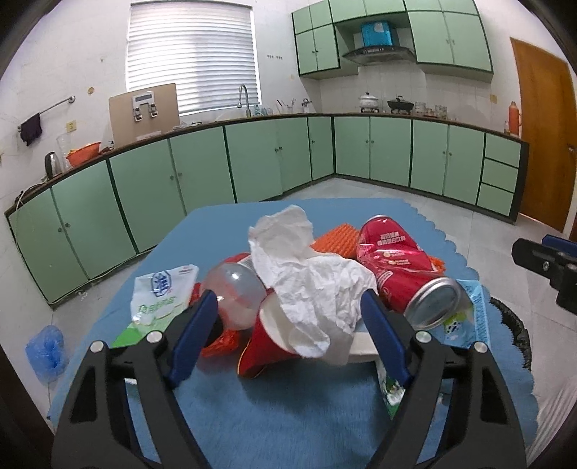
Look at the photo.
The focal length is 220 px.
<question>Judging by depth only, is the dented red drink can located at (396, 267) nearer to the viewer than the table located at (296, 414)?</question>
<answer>No.</answer>
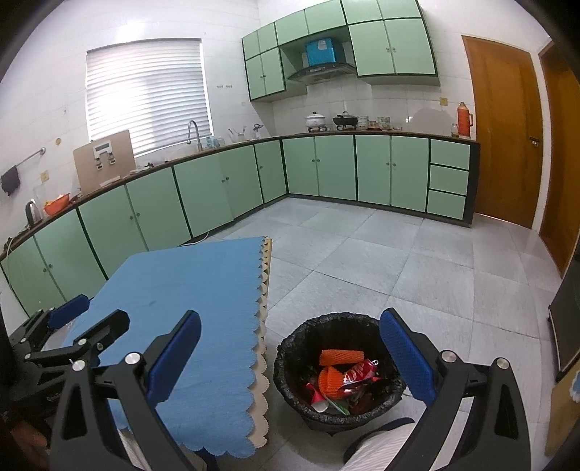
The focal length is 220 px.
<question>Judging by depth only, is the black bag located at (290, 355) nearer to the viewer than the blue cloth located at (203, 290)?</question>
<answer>No.</answer>
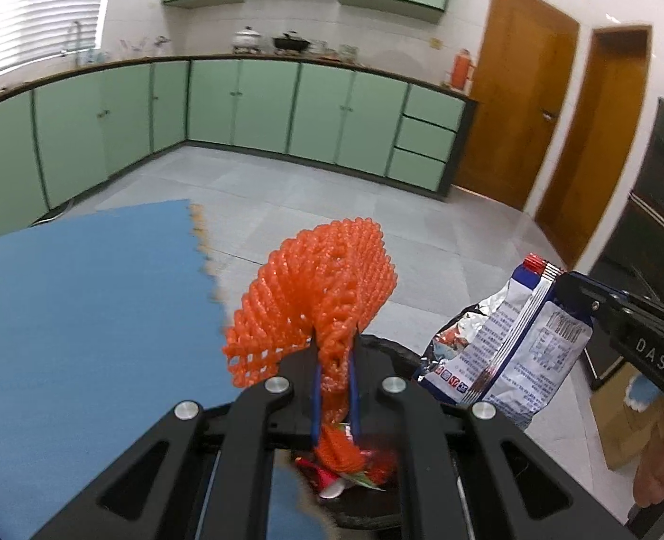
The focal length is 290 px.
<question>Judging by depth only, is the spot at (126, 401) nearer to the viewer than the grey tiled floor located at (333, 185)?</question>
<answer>Yes.</answer>
